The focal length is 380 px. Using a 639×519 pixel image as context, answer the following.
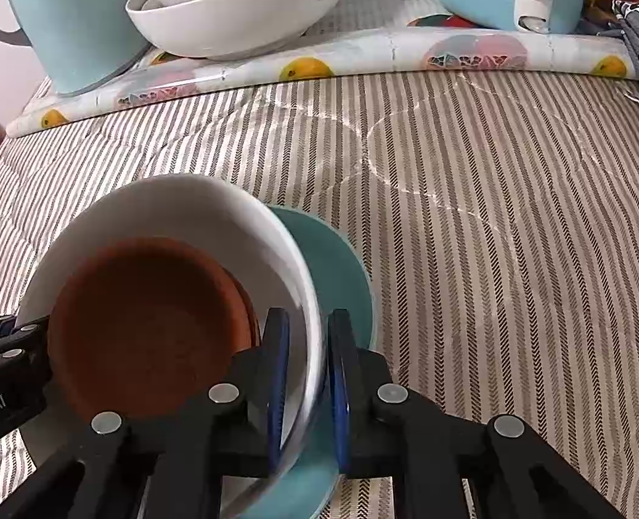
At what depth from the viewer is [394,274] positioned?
17.8cm

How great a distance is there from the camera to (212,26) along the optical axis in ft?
0.692

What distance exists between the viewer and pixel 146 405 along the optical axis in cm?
11.1

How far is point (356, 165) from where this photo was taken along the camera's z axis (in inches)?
8.34

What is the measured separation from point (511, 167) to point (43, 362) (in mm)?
240

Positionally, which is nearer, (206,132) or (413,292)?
(413,292)

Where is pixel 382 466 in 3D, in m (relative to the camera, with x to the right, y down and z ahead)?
(0.013, 0.043, 0.069)

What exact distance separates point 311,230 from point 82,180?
0.683 feet

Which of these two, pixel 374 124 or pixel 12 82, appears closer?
pixel 374 124

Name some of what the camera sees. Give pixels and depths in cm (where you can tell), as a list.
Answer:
- white plate (178, 198): 13.0 cm
- teal plate (339, 259)
- brown saucer (147, 321): 12.3 cm

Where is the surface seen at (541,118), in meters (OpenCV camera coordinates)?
(0.149, -0.090, 0.208)

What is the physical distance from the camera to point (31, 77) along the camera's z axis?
1.358 ft

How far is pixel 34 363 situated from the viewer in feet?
0.300

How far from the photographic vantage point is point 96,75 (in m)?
0.294

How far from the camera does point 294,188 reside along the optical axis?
20.9 cm

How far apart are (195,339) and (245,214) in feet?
0.151

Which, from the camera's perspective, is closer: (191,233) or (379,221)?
(191,233)

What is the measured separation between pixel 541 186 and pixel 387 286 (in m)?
0.109
